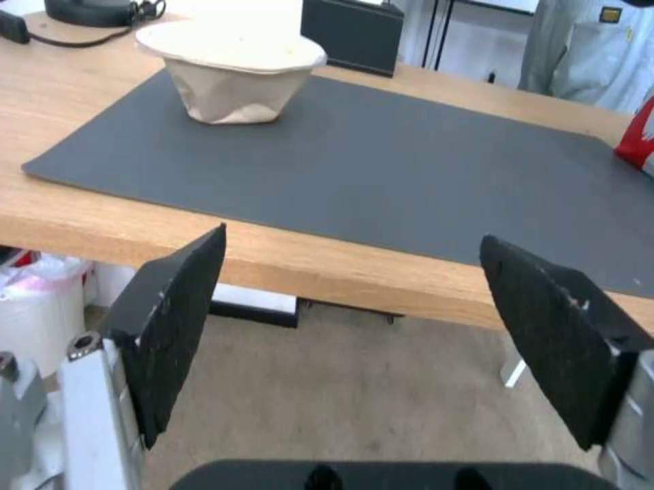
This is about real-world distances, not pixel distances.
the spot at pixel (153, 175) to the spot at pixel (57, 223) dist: 8cm.
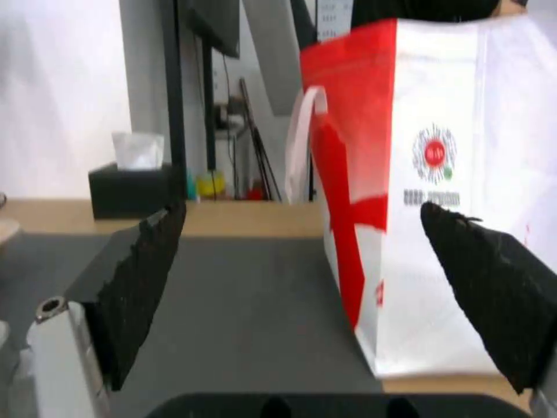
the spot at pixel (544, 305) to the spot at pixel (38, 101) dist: 107cm.
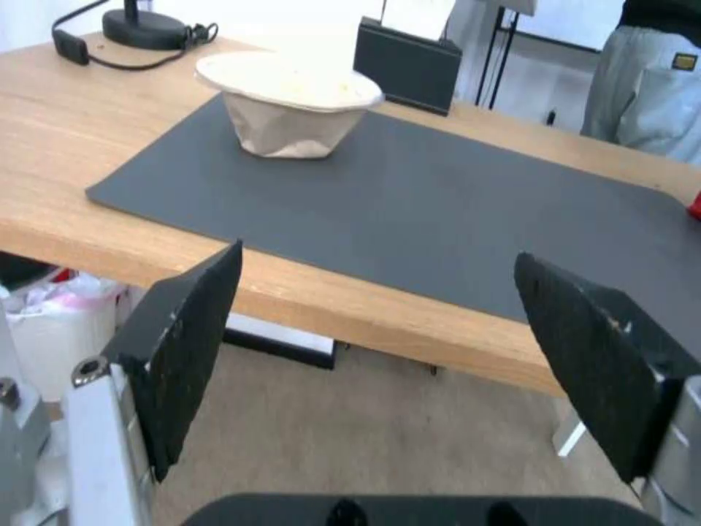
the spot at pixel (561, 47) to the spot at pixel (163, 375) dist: 323cm.
